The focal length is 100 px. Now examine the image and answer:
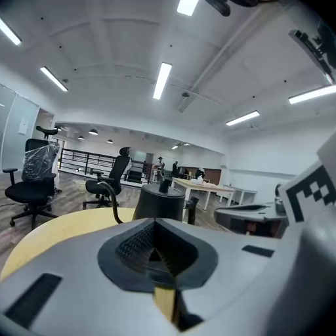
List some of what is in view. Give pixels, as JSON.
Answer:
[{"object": "kettle", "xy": [161, 202]}]

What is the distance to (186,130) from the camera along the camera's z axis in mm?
4090

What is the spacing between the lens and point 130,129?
11.359 feet

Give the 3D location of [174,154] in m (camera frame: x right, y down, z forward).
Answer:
(0.418, -0.802, 5.912)

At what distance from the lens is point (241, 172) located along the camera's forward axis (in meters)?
4.054

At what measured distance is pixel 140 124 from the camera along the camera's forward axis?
3561mm

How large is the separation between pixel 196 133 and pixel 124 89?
11.167 ft

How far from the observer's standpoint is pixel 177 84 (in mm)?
2633

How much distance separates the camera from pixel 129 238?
0.246 feet

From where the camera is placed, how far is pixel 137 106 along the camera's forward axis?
346.7 centimetres

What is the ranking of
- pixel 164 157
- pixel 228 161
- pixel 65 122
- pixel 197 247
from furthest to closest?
1. pixel 164 157
2. pixel 228 161
3. pixel 65 122
4. pixel 197 247

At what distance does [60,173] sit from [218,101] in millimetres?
6496

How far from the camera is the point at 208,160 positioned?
5.760 meters

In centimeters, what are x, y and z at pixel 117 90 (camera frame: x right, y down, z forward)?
(-183.3, -305.4, 293.8)

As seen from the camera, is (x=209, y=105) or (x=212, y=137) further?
(x=212, y=137)

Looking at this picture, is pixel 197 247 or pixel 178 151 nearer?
pixel 197 247

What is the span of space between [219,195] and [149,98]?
18.060 ft

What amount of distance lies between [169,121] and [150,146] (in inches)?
77.39
